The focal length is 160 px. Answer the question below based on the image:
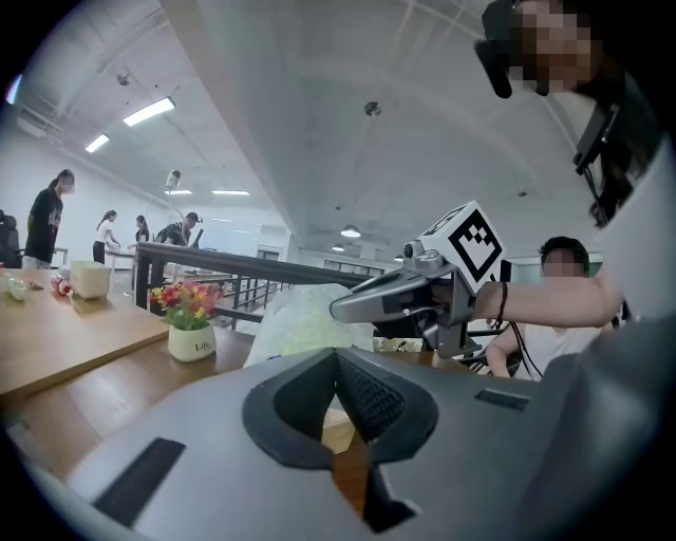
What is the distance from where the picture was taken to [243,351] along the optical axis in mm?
393

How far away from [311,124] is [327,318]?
3256 millimetres

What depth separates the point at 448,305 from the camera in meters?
0.136

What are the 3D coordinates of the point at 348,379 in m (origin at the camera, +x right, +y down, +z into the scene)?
(0.008, 0.068, 0.088)

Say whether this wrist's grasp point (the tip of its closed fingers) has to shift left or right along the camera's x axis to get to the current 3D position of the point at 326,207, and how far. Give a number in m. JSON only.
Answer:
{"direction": "left", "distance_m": 0.291}

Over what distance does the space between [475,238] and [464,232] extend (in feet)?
0.045

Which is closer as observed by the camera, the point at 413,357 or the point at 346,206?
the point at 413,357

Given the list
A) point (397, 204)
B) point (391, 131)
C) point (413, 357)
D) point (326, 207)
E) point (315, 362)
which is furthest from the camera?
point (326, 207)

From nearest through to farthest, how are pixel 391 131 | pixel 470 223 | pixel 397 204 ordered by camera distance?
pixel 470 223, pixel 391 131, pixel 397 204

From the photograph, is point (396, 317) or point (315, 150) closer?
point (396, 317)

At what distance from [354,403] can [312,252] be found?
272.05 inches

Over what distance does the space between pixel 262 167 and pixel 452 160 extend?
3.264 m

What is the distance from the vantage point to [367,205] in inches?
172.49

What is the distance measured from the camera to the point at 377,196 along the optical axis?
3.908m

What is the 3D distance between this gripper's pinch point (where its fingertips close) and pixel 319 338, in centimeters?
4.2

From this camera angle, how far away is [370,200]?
4.131m

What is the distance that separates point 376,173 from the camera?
10.412 feet

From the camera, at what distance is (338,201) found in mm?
4400

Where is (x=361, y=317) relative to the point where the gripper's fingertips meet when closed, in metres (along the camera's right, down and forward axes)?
(0.017, -0.007, 0.042)

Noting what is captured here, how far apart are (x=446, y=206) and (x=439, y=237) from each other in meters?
4.907

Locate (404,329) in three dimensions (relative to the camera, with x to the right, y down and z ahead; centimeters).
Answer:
(8.1, 7.1, 17.6)

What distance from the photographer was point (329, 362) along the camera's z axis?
3.69 inches

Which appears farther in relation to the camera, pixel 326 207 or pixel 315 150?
pixel 326 207

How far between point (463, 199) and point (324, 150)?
351.0 centimetres

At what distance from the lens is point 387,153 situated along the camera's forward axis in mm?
2580

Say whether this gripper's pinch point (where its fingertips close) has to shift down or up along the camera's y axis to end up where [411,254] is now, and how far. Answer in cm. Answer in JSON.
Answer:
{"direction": "up", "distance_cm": 7.3}

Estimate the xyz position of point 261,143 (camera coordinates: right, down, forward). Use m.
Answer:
(-0.814, -1.392, 1.378)
